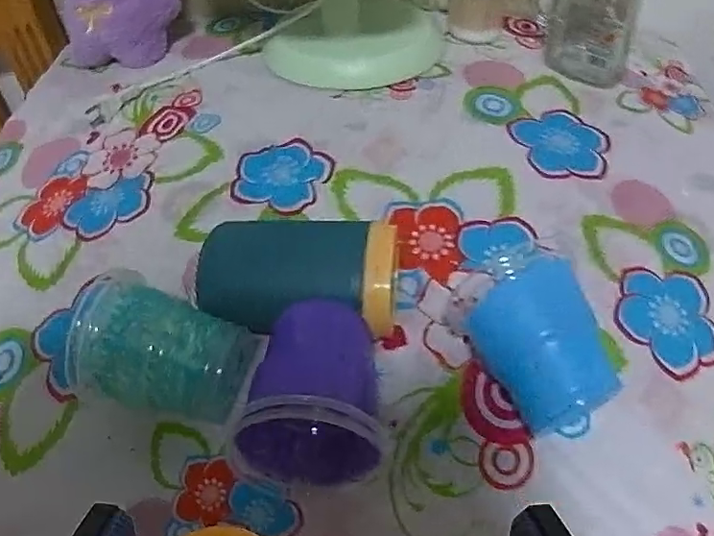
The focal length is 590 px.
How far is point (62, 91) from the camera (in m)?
0.541
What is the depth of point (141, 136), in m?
0.475
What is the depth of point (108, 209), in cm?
42.6
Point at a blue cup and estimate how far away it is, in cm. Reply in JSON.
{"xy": [530, 328], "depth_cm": 27.0}
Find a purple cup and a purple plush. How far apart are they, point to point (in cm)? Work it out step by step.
Purple cup: pixel (306, 414), depth ≈ 23.8 cm
Purple plush: pixel (120, 2), depth ≈ 48.2 cm
Difference in the image plane ≈ 41.9 cm
Depth difference = 48.2 - 23.8 = 24.4 cm
Distance = √(difference in the image plane² + depth difference²) = √(41.9² + 24.4²) = 48.5 cm
